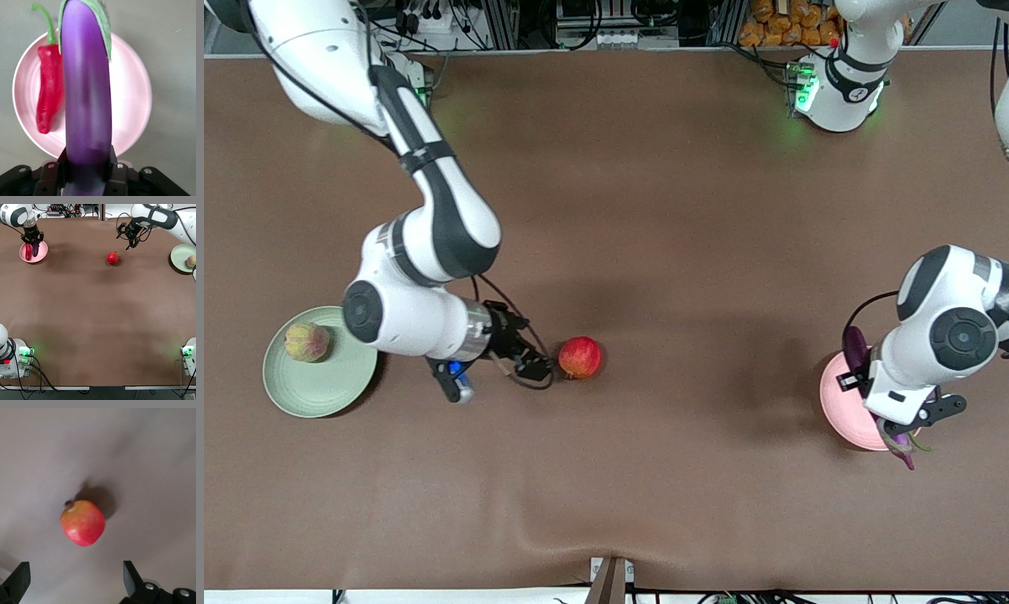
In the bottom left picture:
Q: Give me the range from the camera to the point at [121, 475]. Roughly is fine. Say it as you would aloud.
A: two hundred fifty-nine millimetres
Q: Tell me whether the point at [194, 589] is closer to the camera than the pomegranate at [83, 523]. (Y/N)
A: N
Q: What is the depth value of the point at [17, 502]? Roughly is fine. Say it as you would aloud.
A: three hundred seventeen millimetres
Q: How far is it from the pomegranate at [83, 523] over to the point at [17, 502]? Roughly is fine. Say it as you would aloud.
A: one hundred seventy millimetres
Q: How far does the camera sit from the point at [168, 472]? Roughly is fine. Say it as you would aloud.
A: two hundred forty-six millimetres
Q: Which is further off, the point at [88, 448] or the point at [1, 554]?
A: the point at [1, 554]
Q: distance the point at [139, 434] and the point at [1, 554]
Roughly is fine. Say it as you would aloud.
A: four hundred forty-three millimetres
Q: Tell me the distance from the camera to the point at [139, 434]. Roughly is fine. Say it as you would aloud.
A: two hundred twenty-five millimetres
